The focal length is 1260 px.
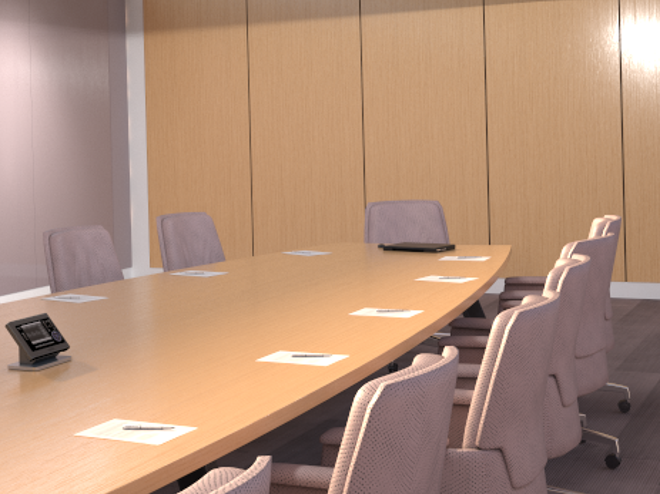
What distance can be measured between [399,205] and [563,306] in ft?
11.9

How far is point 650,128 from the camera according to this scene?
395 inches

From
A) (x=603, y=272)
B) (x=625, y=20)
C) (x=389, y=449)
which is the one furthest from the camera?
(x=625, y=20)

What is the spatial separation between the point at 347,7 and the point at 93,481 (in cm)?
877

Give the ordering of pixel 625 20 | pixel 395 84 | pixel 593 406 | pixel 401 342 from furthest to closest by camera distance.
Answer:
pixel 395 84
pixel 625 20
pixel 593 406
pixel 401 342

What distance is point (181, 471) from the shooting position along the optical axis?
2.68 m

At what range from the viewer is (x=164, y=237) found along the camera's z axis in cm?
694

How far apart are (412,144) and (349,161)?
59 cm

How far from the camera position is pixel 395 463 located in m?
2.48

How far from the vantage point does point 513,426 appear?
3377mm

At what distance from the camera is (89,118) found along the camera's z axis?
1118cm

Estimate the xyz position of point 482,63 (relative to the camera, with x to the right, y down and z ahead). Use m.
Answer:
(1.26, -1.52, 10.49)

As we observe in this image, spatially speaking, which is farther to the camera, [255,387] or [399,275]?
[399,275]

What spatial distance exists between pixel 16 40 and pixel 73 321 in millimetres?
6129

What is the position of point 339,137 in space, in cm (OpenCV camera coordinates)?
(9, -96, 1102)

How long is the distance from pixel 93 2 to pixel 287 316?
732cm

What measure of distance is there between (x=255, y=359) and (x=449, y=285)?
177cm

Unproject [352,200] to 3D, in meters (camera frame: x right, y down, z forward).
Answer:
(0.20, -0.41, 11.04)

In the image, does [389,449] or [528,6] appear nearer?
[389,449]

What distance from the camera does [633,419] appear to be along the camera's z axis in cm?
622

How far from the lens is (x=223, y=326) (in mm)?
4386

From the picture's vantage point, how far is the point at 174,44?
1154 centimetres
